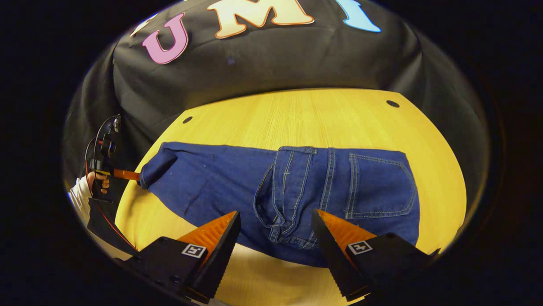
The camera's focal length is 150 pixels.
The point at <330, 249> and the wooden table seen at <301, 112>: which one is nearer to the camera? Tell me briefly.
the point at <330, 249>
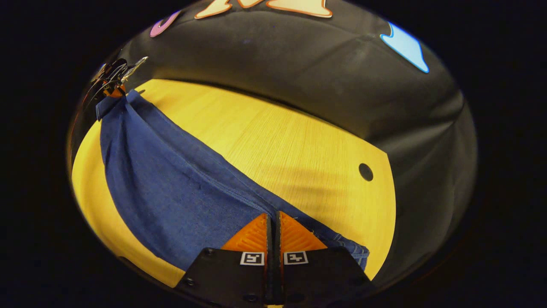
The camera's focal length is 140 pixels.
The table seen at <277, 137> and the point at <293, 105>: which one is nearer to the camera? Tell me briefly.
the table seen at <277, 137>
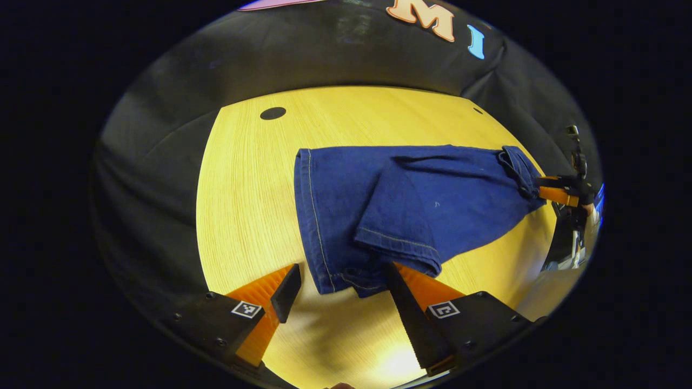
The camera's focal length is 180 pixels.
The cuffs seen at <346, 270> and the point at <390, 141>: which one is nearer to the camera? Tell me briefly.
the cuffs seen at <346, 270>
